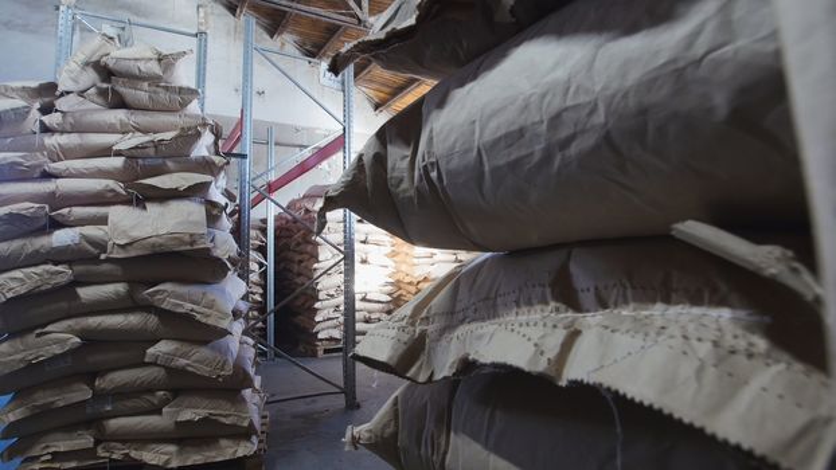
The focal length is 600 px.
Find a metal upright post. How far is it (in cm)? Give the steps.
Pixel: (348, 254)
Edges: (348, 66), (348, 407)
Apparent span = 407 - 66 = 341 px
Physical span ≈ 244.7 cm
Distance = focal length * physical span / apparent span = 600 * 244.7 / 341 = 430.6 cm
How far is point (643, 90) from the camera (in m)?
1.32
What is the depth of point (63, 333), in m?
2.86
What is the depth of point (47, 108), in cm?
319.6
